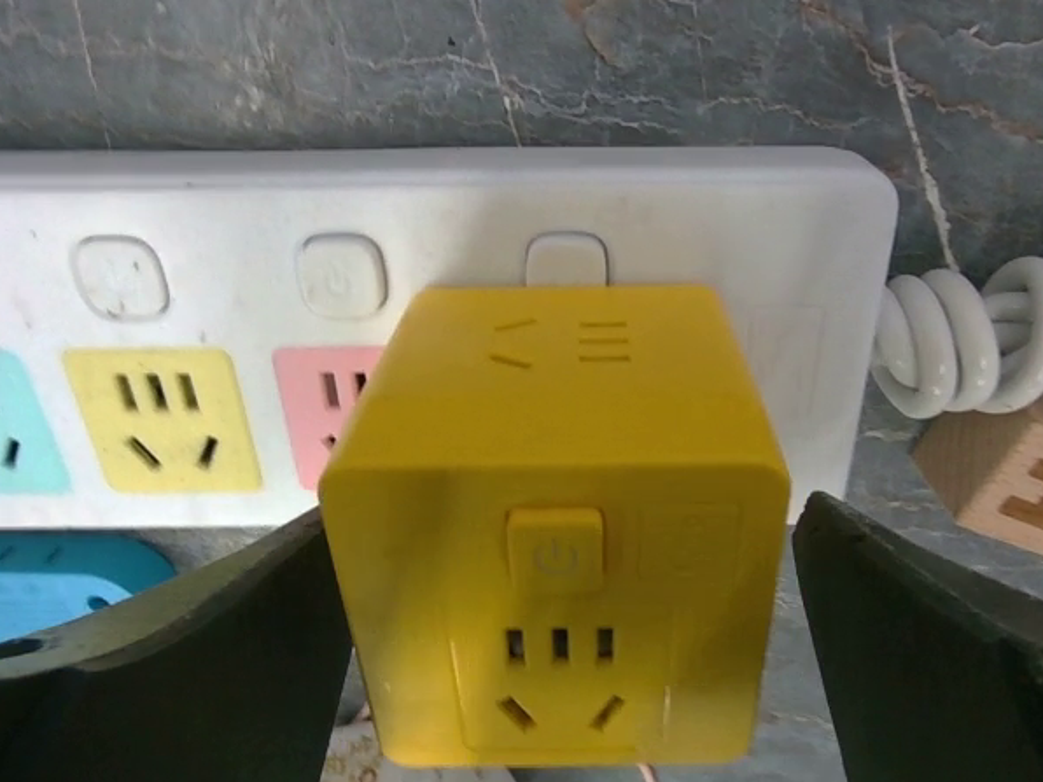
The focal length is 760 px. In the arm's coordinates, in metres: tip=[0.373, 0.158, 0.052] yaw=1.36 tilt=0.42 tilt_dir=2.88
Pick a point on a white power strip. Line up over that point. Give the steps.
White power strip: pixel (34, 254)
Going straight down, the gripper lands at: (581, 507)
Gap right in the image ≈ -0.100 m
Gap up in the image ≈ 0.048 m
Image right, in the arm's axes = (cos(yaw), sin(yaw)) = (cos(1.36), sin(1.36)) = (0.209, 0.978)
Image up, in the arm's axes = (-sin(yaw), cos(yaw)) = (-0.978, 0.209)
Move = gap right × image right + gap up × image up = -0.100 × (0.209, 0.978) + 0.048 × (-0.978, 0.209) = (-0.068, -0.088) m
New position = tip + move = (0.373, 0.158) + (-0.068, -0.088) = (0.305, 0.070) m
Length of the move = √((-0.068)² + (-0.088)²) = 0.111 m
Lined up before moving (within 0.02 m)? 0.111 ≥ 0.02, so no
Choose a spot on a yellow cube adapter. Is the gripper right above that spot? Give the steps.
Yellow cube adapter: pixel (553, 481)
Going straight down, the gripper lands at: (581, 507)
Gap right in the image ≈ -0.004 m
Gap up in the image ≈ 0.034 m
Image right, in the arm's axes = (cos(yaw), sin(yaw)) = (cos(1.36), sin(1.36)) = (0.209, 0.978)
Image up, in the arm's axes = (-sin(yaw), cos(yaw)) = (-0.978, 0.209)
Move = gap right × image right + gap up × image up = -0.004 × (0.209, 0.978) + 0.034 × (-0.978, 0.209) = (-0.034, 0.003) m
New position = tip + move = (0.373, 0.158) + (-0.034, 0.003) = (0.339, 0.161) m
Length of the move = √((-0.034)² + 0.003²) = 0.034 m
Lined up (within 0.02 m)? 0.034 ≥ 0.02, so no
